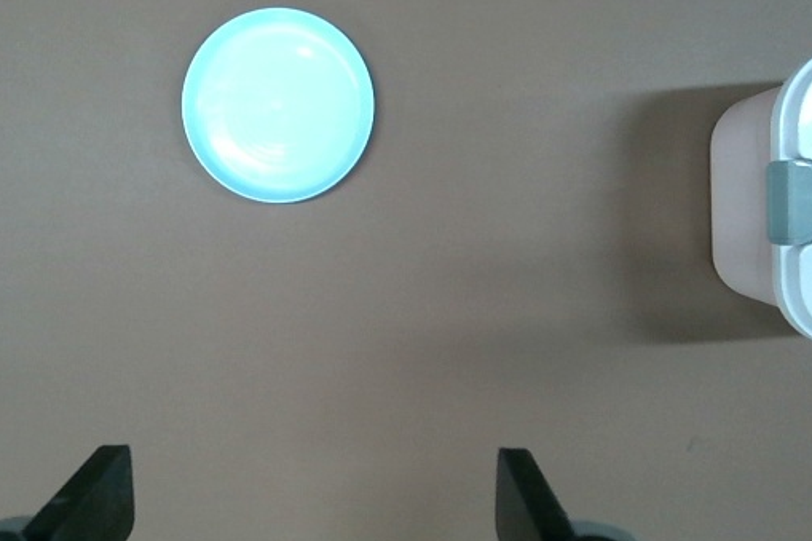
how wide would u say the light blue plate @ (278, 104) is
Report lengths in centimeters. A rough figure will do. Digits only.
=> 19
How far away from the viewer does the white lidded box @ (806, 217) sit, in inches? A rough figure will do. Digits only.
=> 18
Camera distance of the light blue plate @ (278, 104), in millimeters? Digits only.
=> 607
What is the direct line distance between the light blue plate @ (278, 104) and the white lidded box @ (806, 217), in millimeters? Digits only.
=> 455
